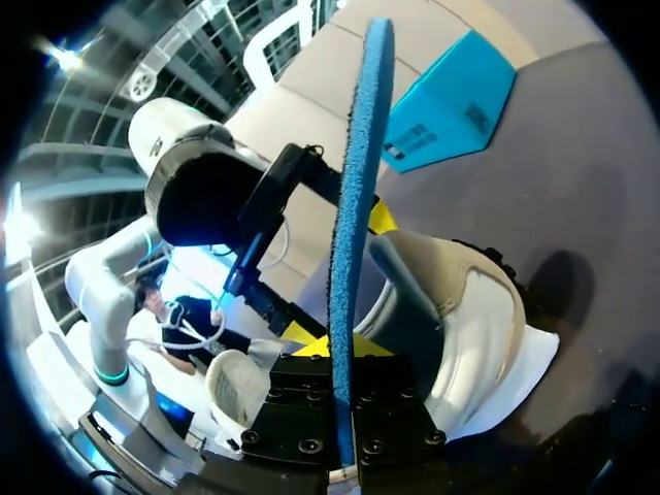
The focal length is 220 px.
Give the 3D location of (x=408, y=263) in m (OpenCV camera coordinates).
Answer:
(0.027, 0.004, 0.087)

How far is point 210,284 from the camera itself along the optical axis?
1.708 meters

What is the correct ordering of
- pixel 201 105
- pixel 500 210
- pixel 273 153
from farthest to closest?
pixel 201 105 → pixel 273 153 → pixel 500 210

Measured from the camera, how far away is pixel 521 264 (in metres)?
0.134

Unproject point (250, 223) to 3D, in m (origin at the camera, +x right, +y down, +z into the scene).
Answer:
(-0.069, -0.022, 0.147)

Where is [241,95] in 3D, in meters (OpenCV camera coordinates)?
(-2.801, -4.323, 4.262)

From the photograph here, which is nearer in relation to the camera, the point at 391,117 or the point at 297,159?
the point at 297,159

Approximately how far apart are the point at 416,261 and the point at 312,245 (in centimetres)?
165.9

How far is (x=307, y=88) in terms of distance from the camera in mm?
1467

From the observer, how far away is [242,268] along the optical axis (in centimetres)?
15.9

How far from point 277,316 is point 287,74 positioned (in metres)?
2.098

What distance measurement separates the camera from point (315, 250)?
173.8 cm

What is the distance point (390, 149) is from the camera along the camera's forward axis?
0.489 m

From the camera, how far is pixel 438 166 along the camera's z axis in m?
0.382

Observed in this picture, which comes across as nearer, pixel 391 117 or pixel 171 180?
pixel 171 180

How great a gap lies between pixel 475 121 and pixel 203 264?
81.67 inches

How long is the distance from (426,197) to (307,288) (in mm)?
571

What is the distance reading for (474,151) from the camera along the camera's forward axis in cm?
27.9

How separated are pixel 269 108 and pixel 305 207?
916mm

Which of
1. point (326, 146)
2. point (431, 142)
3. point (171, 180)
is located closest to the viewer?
point (171, 180)

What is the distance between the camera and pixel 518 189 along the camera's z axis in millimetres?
169

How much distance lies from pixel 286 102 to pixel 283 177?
6.090 ft

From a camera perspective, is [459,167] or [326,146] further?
[326,146]
